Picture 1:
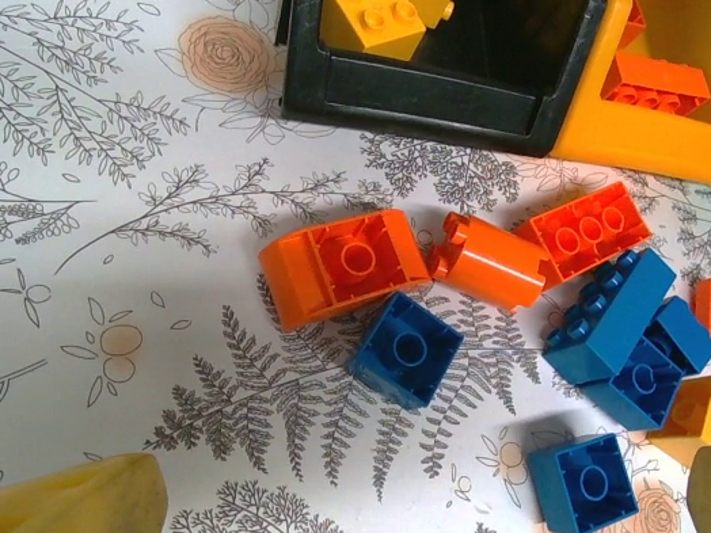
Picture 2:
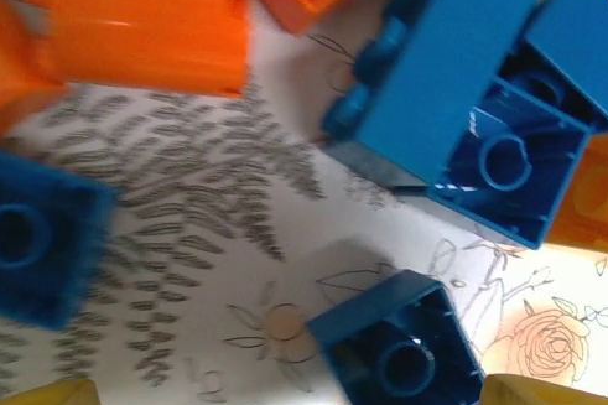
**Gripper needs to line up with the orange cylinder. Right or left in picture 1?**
right

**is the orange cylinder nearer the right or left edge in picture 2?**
left

